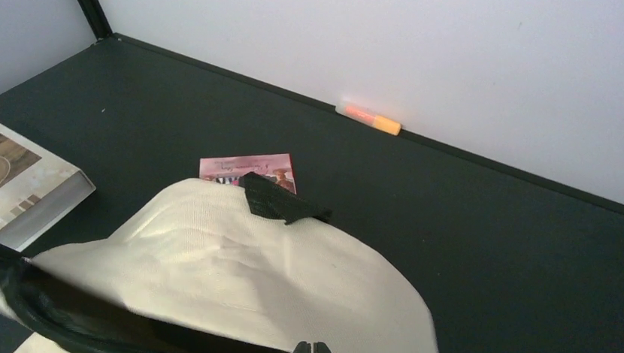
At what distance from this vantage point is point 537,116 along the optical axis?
0.441 metres

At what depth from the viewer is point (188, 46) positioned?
0.646 m

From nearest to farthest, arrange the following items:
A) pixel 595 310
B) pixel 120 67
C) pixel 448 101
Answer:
1. pixel 595 310
2. pixel 448 101
3. pixel 120 67

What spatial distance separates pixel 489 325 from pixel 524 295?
0.061 metres

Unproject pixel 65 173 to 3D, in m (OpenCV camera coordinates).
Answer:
(-0.312, -0.003, 0.402)

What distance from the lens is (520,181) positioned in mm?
474

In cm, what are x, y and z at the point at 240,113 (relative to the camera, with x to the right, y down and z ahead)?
(-12.1, -10.6, 54.7)

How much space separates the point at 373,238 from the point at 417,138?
0.212 metres

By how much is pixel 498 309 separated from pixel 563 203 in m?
0.205

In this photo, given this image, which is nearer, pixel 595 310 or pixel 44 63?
pixel 595 310

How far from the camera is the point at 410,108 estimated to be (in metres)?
0.521

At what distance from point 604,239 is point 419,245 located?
0.240m

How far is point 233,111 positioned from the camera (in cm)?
55.1

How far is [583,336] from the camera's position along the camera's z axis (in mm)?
341

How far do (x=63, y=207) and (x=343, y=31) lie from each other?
1.490 feet

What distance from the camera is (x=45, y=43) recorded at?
25.71 inches

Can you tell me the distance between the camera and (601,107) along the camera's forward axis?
1.314 ft

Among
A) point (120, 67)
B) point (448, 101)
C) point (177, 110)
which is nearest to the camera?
point (448, 101)

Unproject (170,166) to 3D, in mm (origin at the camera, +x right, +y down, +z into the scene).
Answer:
(-206, -15, 469)

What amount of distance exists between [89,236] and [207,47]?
40.4 cm

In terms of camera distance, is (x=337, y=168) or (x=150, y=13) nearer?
(x=337, y=168)

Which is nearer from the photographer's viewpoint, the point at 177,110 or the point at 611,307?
the point at 611,307

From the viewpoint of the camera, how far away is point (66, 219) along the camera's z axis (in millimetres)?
409
